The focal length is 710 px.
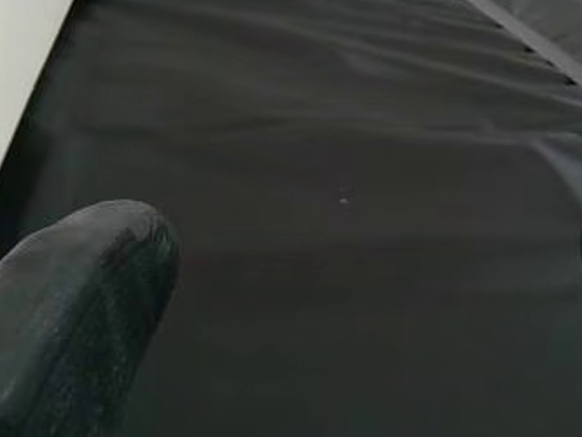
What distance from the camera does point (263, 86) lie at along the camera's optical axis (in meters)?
0.363

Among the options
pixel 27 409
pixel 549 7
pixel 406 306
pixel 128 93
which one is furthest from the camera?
pixel 549 7

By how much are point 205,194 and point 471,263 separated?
10.3cm

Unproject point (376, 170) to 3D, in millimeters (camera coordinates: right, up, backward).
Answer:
(36, 20, -296)

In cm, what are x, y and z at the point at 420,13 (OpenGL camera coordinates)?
(9.5, 15.1, -50.5)

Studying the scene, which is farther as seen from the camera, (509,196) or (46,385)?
(509,196)

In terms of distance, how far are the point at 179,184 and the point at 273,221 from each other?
43 mm

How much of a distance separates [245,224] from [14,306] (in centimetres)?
19.2

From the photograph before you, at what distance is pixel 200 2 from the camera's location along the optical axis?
1.552ft

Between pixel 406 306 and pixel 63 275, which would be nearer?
pixel 63 275

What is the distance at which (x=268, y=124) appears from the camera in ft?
1.072

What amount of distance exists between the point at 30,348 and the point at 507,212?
0.773 ft

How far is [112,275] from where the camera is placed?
8.0 centimetres

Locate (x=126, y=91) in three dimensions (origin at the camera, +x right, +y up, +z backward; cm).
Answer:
(-8.0, 6.2, -34.5)

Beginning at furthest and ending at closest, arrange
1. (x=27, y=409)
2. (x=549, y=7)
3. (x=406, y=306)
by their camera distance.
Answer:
(x=549, y=7) → (x=406, y=306) → (x=27, y=409)

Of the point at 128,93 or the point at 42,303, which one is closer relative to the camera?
the point at 42,303

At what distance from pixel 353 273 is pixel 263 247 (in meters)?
0.033

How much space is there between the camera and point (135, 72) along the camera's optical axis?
1.201 feet

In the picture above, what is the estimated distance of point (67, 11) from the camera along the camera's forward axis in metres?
0.417

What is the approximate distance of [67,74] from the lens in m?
0.357

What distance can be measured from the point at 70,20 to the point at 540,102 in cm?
28.0

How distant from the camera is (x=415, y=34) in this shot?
457 millimetres

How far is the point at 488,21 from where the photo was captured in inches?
19.69
